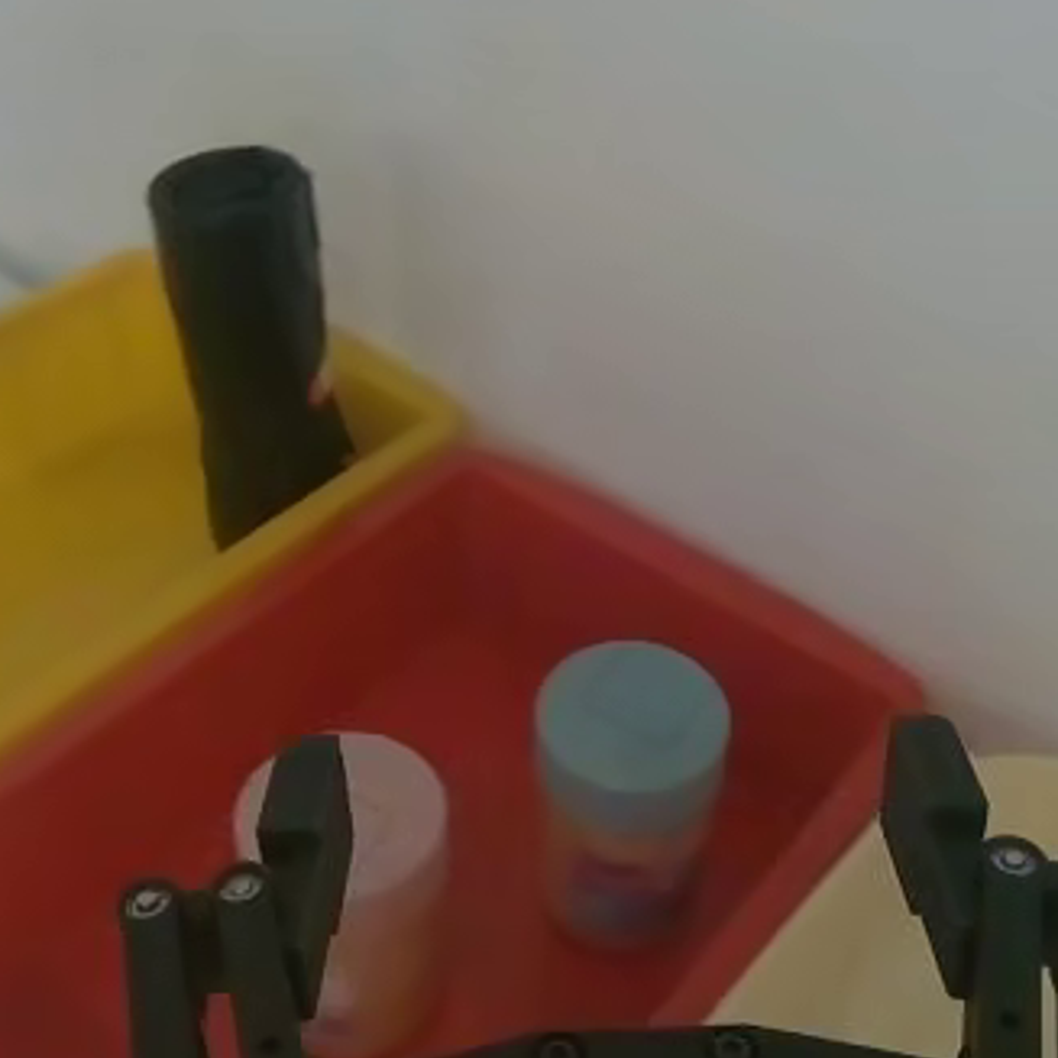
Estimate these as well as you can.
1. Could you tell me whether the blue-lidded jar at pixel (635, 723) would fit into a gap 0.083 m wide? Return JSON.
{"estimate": true}
